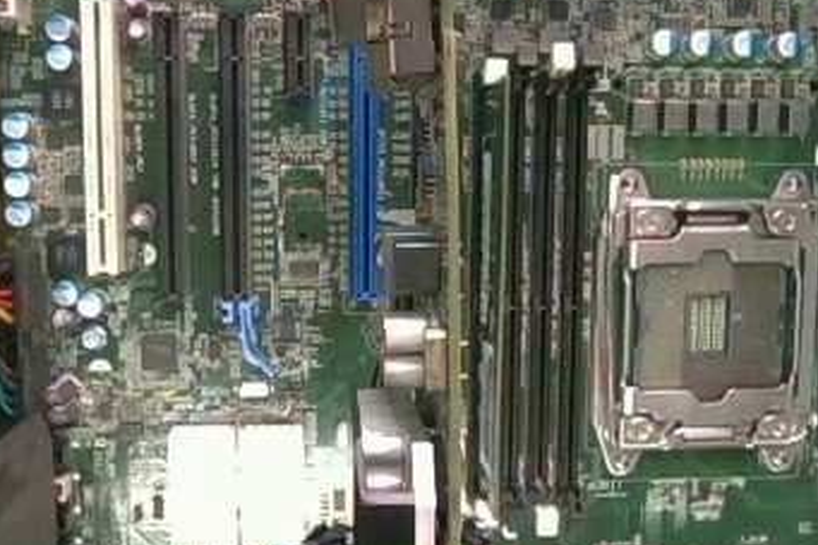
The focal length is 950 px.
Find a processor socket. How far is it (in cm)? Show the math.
Location: (706, 282)
Endpoints: (704, 446), (707, 199)
Size in the image = sqrt((707 - 704)**2 + (446 - 199)**2) = 247 px
Physical size ~ 8.3 cm
Distance = focal length * physical size / size in the image = 950 * 8.3 / 247 = 31.9 cm
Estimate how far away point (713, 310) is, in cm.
31.5
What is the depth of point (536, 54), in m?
0.288
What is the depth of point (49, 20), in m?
0.290
